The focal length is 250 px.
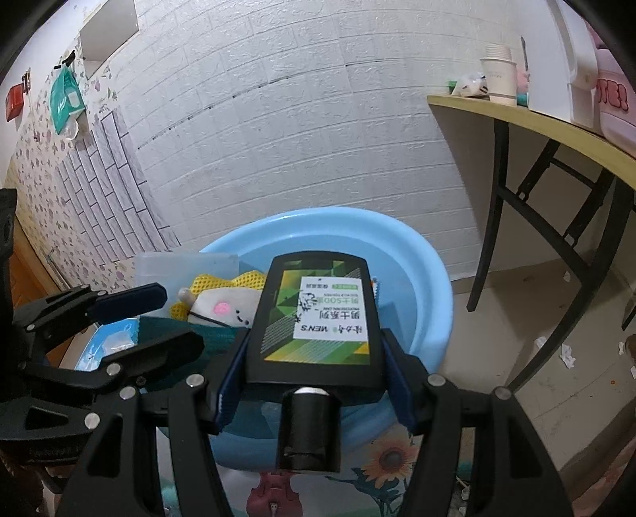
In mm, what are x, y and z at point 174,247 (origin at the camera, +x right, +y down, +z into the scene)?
(-528, -76, 804)

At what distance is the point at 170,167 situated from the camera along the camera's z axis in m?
0.607

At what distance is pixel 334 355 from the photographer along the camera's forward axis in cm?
9.4

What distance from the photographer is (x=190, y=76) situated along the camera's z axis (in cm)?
43.4

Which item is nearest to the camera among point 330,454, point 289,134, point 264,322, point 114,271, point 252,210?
point 330,454

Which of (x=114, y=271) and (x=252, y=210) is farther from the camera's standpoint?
(x=114, y=271)

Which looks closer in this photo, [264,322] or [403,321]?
[264,322]

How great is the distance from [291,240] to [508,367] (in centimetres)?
81.0

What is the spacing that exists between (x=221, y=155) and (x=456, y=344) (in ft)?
3.105

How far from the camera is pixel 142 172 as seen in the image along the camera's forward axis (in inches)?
24.06

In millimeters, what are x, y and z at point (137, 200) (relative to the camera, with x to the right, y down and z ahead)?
(-638, -242, 678)

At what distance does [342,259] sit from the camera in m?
0.138

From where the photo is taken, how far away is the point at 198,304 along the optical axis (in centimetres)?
15.9

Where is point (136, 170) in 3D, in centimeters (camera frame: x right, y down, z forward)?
(-60.0, -32.7, 60.4)

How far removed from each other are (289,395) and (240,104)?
65.1cm

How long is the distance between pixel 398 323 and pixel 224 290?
0.137 meters

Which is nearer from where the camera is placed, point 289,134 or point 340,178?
point 289,134

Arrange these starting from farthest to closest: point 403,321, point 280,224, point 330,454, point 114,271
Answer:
point 114,271, point 280,224, point 403,321, point 330,454

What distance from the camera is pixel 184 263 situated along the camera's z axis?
0.591 feet

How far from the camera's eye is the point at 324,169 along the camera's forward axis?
612mm

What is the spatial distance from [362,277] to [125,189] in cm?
92.4

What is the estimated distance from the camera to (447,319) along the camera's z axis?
0.377 ft

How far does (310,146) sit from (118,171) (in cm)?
68.3
